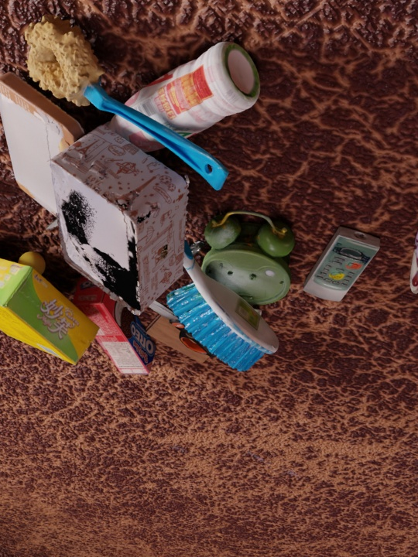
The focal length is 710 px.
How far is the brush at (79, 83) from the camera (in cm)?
70.5
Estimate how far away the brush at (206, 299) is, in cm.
89.8
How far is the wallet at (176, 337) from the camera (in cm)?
113.8
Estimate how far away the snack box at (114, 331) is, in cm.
113.4
